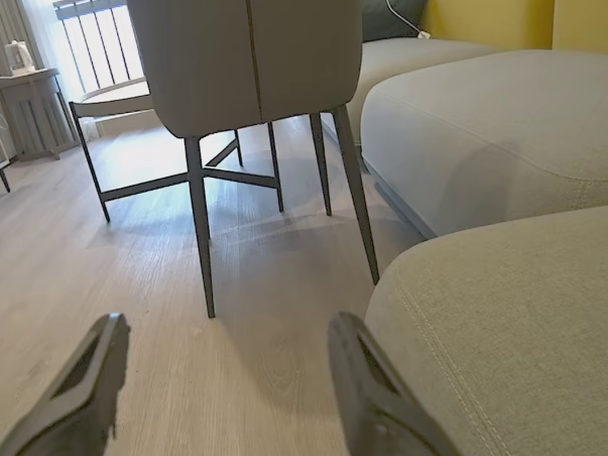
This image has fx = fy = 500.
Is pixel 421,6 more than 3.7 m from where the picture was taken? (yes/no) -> no
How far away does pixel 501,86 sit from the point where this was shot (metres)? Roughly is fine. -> 1.1 m
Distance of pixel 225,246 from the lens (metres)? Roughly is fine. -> 1.5 m
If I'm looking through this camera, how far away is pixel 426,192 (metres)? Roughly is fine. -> 1.1 m
